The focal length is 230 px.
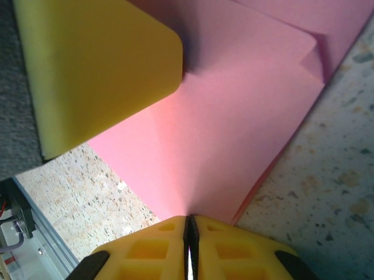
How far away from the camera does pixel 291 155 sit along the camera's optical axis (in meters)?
0.060

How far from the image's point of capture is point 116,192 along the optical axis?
13.0cm

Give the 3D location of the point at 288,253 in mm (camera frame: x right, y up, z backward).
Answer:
(27, -30, -61)

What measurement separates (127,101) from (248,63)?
33mm

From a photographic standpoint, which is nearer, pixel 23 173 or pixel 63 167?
pixel 63 167

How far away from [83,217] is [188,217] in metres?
0.127

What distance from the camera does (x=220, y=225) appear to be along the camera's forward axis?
0.079 meters

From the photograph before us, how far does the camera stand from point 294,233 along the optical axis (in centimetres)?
6.5

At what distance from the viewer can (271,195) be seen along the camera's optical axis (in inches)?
2.63

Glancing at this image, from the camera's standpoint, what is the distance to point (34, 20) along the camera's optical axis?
3.4 centimetres

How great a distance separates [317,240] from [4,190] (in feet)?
1.398

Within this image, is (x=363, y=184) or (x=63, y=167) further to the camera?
(x=63, y=167)

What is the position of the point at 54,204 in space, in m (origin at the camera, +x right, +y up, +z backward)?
(-0.134, -0.063, -0.228)

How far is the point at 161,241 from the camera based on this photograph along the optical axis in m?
0.069

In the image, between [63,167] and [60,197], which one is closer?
[63,167]

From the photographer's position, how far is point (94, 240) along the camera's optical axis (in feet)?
0.592

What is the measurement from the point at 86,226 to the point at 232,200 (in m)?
0.150
